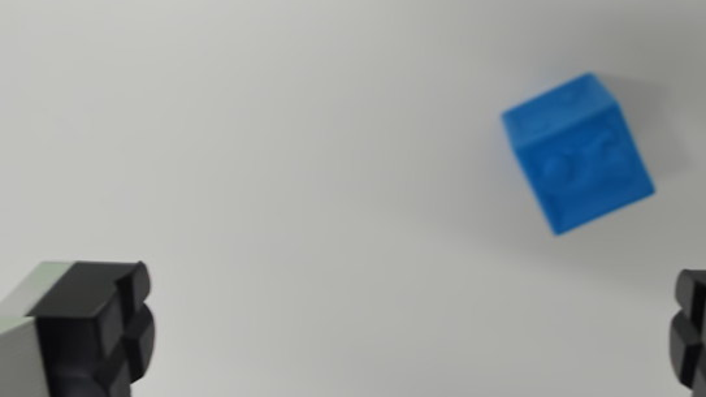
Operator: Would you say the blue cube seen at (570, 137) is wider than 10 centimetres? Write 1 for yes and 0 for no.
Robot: 0
